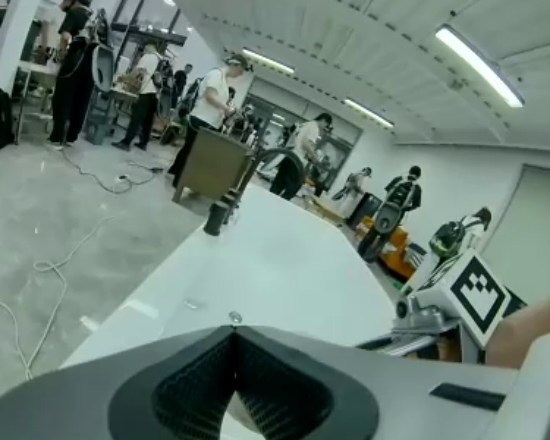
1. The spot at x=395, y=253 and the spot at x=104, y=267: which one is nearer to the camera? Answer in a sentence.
Weighing the spot at x=395, y=253 against the spot at x=104, y=267 for camera distance, the nearer is the spot at x=104, y=267.
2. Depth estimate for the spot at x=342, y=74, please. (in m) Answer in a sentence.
Seen from the camera, the spot at x=342, y=74 lies at a depth of 4.00 metres.
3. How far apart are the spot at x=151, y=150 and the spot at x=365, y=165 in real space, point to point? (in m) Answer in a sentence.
From the spot at x=151, y=150 to the spot at x=365, y=165 it is 4.85 metres.
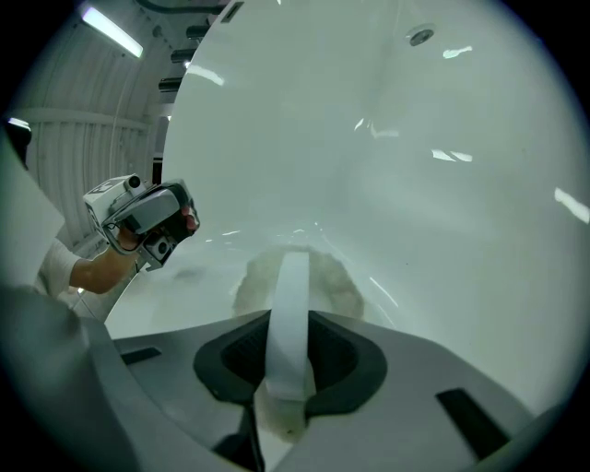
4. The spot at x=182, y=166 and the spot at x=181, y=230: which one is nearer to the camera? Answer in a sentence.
Weighing the spot at x=182, y=166 against the spot at x=181, y=230 for camera distance, the nearer is the spot at x=181, y=230.
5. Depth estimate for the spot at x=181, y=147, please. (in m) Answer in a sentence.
Seen from the camera, the spot at x=181, y=147 lies at a depth of 0.24 metres.
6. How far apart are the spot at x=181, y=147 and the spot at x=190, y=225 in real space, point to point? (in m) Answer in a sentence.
From the spot at x=181, y=147 to the spot at x=190, y=225 it is 0.24 metres.
